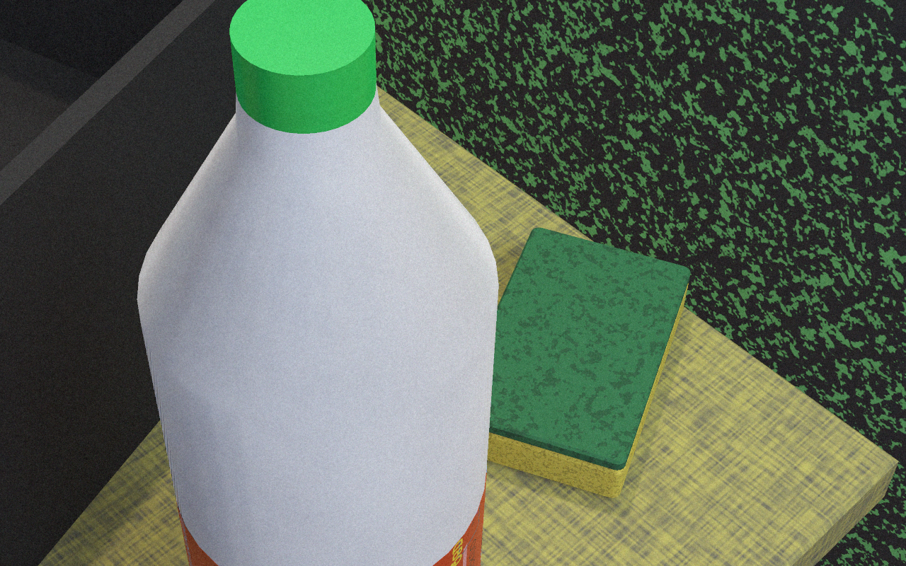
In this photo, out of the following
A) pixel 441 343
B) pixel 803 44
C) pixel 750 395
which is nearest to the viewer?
pixel 441 343

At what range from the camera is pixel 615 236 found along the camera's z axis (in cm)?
92.1

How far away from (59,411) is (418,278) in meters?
0.256

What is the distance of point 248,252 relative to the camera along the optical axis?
33.6cm

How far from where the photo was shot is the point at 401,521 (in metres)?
0.386

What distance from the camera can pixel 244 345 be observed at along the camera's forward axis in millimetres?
343

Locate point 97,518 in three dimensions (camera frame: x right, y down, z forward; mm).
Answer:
(-139, 92, 602)

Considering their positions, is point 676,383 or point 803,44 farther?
point 803,44

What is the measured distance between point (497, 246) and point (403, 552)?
12.59 inches

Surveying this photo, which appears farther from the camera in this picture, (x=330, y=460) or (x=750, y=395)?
(x=750, y=395)

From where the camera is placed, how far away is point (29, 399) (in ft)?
1.760

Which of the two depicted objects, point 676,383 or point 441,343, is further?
point 676,383

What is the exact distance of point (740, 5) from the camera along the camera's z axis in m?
0.743

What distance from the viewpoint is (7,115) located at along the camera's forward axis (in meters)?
0.750

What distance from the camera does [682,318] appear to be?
2.223 feet

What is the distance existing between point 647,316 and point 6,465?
0.867ft

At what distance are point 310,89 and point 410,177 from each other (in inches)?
1.64

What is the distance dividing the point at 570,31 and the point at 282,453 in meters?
0.535

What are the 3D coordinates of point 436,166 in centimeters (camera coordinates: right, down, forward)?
(-0.8, -5.6, 73.8)

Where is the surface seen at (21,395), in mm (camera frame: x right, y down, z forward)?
(-149, 39, 531)

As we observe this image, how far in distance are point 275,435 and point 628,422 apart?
0.278 meters

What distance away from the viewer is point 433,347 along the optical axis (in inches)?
13.87

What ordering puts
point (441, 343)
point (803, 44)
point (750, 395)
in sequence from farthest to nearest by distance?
1. point (803, 44)
2. point (750, 395)
3. point (441, 343)
